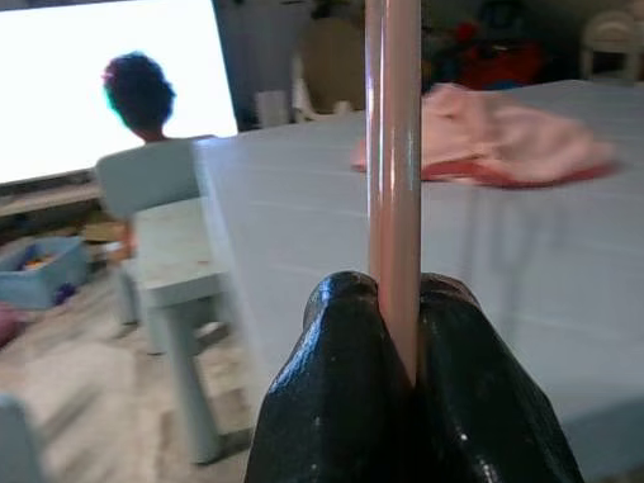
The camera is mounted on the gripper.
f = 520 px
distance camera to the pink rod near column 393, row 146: 8.6 cm
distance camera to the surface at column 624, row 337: 25.9 cm
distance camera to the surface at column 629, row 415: 22.0 cm
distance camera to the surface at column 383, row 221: 8.3 cm
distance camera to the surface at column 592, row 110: 74.4 cm
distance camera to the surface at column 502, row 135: 49.3 cm
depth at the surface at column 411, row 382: 7.1 cm
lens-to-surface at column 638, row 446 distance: 22.2 cm
